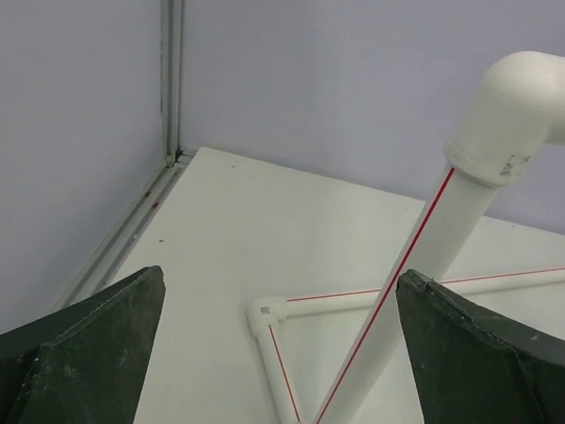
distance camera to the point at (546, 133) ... 6.1 inches
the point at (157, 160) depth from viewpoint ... 31.6 inches
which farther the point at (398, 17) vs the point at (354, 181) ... the point at (354, 181)
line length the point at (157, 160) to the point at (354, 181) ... 15.6 inches
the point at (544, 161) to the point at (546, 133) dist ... 28.2 inches
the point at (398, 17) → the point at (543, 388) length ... 27.1 inches
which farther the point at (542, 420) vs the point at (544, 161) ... the point at (544, 161)
